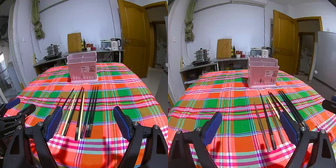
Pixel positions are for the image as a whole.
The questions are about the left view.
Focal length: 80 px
Q: distance from camera to the spot at pixel x=125, y=71, in cm? Roughly is fine. Format: JSON
A: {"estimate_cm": 44}
Q: Range to the tabletop seen at x=120, y=90, in cm? Roughly is fine. Format: JSON
A: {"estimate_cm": 31}
Q: Please estimate how far the spot at pixel x=125, y=71 lies from the tabletop seen at x=120, y=90. Measure in cm. Roughly is fine. Format: JSON
A: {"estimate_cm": 20}
Q: Quick one: depth of the spot at pixel x=133, y=100, in cm? Roughly is fine. Format: JSON
A: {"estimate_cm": 25}
Q: Report the depth value at the spot at pixel x=121, y=143. Measure in cm. Roughly is fine. Format: JSON
A: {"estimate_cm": 13}
Q: Depth to the spot at pixel x=42, y=99, please. Measure in cm. Roughly is fine. Format: JSON
A: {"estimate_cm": 33}
